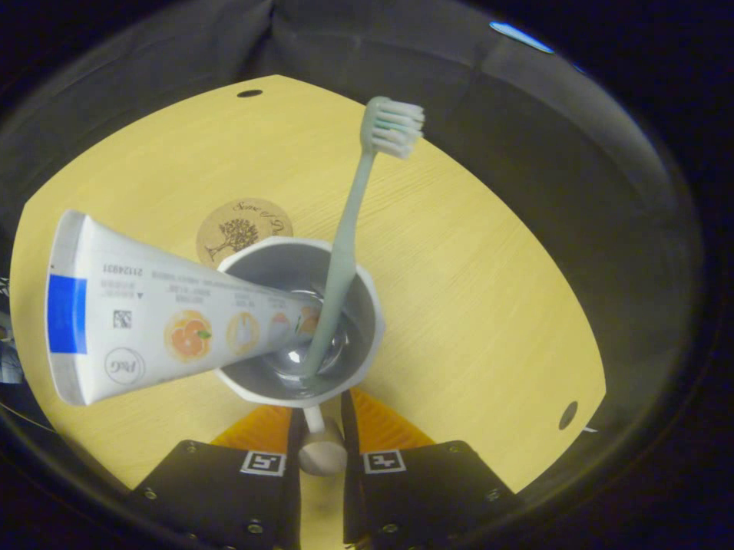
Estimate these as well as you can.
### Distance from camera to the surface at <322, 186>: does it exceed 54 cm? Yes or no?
No

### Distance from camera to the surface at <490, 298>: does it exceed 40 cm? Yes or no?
No

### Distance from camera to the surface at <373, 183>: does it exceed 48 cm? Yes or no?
No

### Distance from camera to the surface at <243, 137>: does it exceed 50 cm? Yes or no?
No

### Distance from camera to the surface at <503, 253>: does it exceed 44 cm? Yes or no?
No

